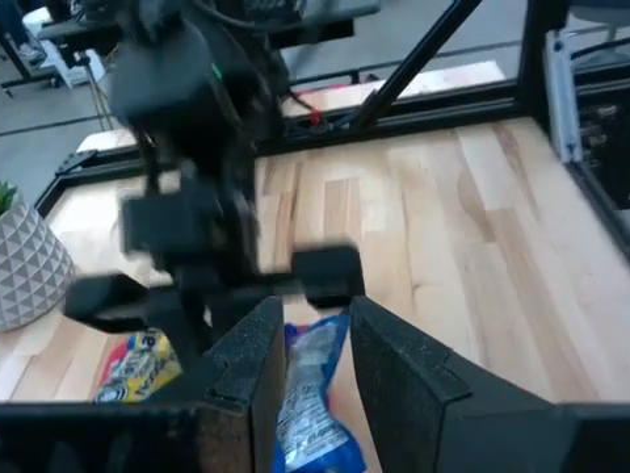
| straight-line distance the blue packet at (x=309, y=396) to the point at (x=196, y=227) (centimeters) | 12 |
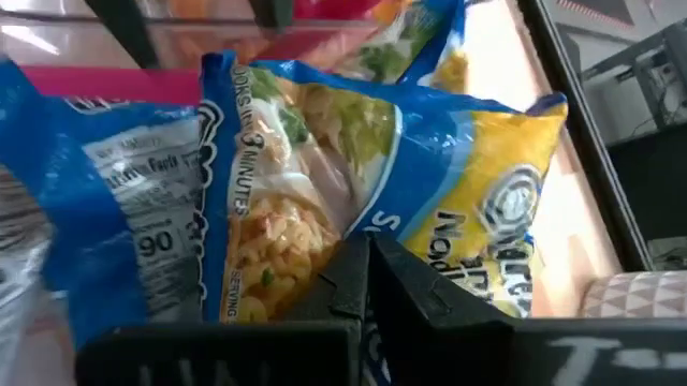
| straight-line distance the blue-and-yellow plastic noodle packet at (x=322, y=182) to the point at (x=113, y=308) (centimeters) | 6 |
